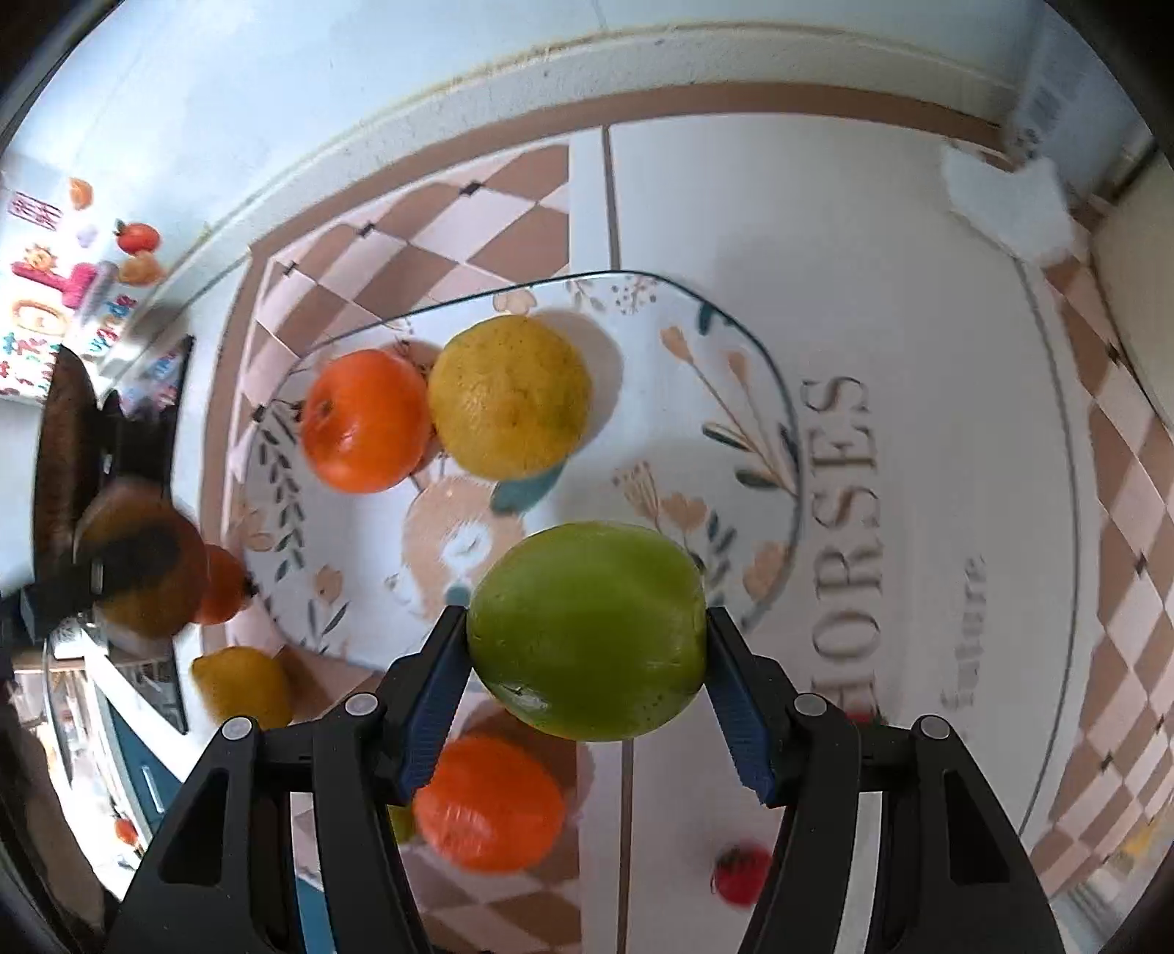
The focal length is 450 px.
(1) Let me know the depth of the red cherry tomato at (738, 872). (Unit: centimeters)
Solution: 12.8 centimeters
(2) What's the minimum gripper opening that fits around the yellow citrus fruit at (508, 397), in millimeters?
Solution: 52 millimeters
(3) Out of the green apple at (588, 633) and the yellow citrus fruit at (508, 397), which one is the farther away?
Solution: The yellow citrus fruit
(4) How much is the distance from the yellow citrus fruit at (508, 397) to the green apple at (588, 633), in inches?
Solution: 3.0 inches
